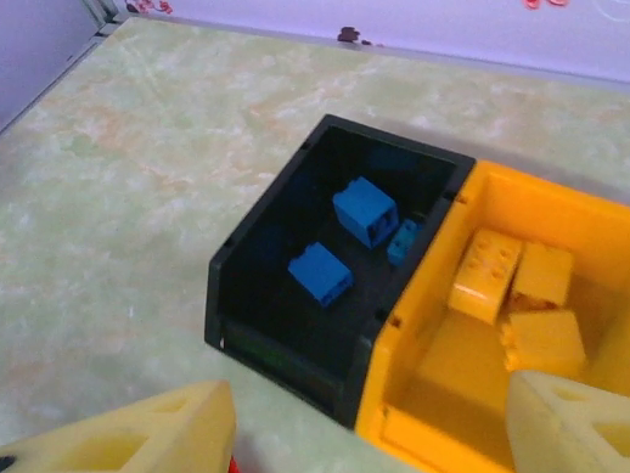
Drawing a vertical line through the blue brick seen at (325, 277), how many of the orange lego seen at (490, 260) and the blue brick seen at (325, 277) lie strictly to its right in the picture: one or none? one
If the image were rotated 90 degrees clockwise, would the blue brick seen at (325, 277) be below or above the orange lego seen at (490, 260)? above
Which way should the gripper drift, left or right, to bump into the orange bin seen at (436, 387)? right
